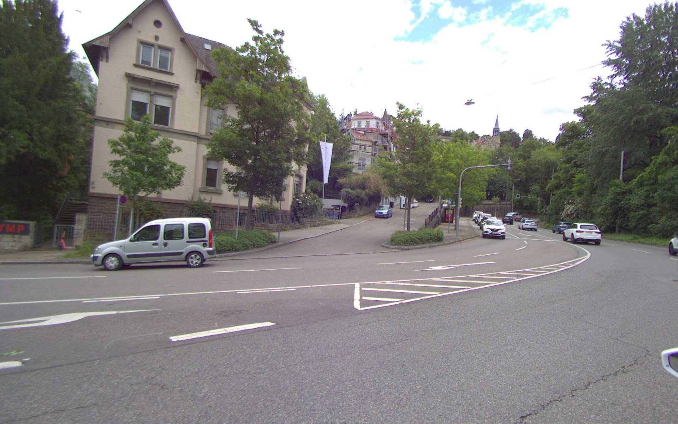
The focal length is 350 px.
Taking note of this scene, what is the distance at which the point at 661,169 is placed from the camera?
32.3 metres

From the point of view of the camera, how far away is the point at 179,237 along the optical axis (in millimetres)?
12438

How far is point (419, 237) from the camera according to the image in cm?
2261

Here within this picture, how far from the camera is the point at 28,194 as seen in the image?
1977 cm

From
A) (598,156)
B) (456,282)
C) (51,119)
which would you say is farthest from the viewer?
(598,156)

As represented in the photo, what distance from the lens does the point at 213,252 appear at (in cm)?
1275

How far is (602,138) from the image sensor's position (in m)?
43.9

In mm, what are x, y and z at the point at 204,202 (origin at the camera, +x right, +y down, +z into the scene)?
(-9169, -794, 23321)

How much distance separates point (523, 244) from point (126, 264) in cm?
2158

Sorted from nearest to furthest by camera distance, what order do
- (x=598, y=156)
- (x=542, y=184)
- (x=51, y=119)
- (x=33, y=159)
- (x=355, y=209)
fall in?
(x=51, y=119)
(x=33, y=159)
(x=355, y=209)
(x=598, y=156)
(x=542, y=184)

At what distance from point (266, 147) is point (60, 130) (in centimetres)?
1170

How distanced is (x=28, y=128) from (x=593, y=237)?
1440 inches

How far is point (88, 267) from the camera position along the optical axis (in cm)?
1149

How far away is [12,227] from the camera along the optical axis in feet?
61.6

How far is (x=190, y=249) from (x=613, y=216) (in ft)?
147

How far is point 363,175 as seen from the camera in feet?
141

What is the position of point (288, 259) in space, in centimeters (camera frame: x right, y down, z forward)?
(-213, 173, 1396)

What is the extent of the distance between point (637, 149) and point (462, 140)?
71.2ft

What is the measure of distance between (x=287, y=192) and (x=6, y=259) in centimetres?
1771

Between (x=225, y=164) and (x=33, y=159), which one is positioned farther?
(x=225, y=164)

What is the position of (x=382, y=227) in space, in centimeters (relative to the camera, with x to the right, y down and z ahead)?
(355, 106, 3014)

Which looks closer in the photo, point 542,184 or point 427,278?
point 427,278

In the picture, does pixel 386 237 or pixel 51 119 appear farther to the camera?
pixel 386 237
